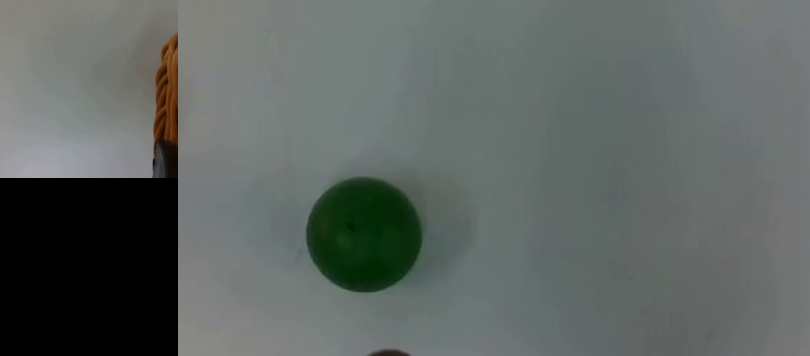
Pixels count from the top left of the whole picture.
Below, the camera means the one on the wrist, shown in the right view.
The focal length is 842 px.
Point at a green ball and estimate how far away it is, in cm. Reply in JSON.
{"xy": [365, 231], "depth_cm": 31.5}
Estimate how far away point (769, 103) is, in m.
0.360
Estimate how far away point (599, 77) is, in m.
0.365
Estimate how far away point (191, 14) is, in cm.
37.9
